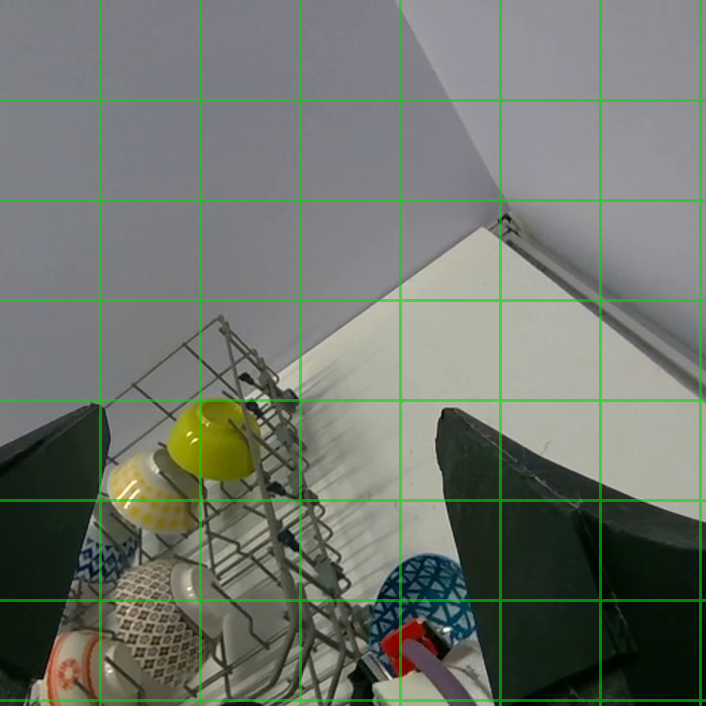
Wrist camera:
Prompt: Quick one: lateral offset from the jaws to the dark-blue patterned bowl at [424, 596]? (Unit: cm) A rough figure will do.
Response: 11 cm to the right.

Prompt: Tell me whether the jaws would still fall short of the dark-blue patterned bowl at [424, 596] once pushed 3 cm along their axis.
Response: Yes.

